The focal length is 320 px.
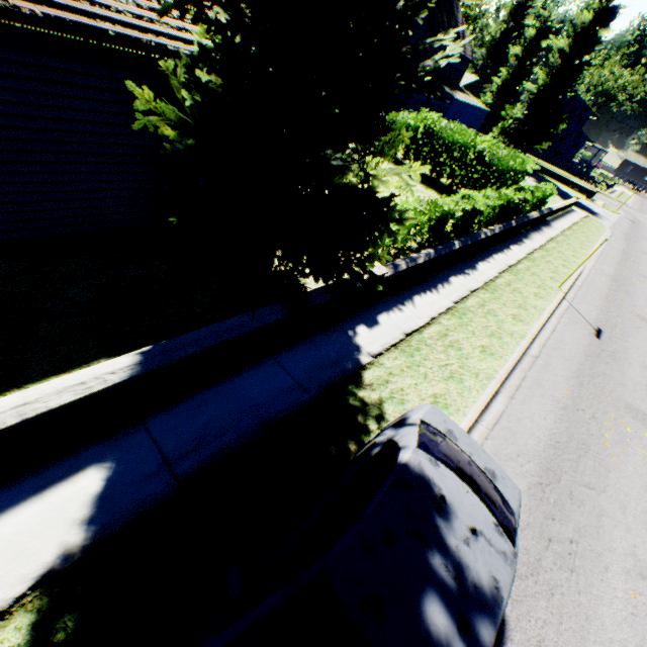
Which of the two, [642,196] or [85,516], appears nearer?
[85,516]

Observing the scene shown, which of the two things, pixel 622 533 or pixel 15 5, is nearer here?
pixel 15 5

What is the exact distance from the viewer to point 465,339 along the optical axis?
8125 millimetres

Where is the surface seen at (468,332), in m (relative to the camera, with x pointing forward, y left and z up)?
(8.41, -3.77, -0.22)

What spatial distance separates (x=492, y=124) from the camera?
54938 mm

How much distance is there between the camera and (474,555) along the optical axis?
286 cm

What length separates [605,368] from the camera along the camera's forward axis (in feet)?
31.3

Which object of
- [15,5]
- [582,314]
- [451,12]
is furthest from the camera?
[451,12]

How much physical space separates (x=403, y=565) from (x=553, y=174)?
49755 mm

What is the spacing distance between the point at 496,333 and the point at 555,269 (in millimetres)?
8370

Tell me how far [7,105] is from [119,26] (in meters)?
1.97

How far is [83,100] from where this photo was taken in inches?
201

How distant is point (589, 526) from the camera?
17.9 ft

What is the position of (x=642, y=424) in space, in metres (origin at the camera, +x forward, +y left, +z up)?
(8.09, -7.98, -2.52)

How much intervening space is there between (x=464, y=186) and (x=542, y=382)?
552 inches

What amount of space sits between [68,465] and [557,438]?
27.6ft

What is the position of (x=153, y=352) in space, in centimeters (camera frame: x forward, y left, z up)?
(421, 222, -38)

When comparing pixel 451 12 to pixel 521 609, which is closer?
pixel 521 609

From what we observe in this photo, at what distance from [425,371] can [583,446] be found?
3.72 meters

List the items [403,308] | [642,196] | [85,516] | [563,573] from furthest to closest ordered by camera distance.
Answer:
1. [642,196]
2. [403,308]
3. [563,573]
4. [85,516]

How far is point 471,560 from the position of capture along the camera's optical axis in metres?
2.82

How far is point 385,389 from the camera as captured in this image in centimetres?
605

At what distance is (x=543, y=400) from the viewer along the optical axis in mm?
7520
